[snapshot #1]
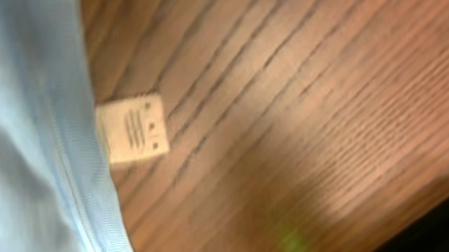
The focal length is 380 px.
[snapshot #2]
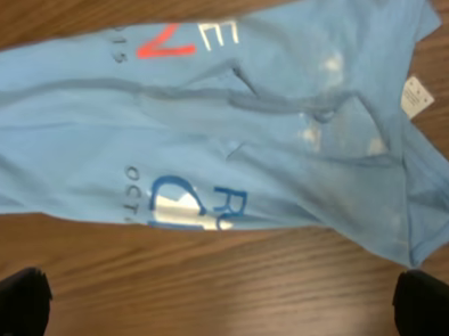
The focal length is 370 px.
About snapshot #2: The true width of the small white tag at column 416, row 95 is 23 mm.
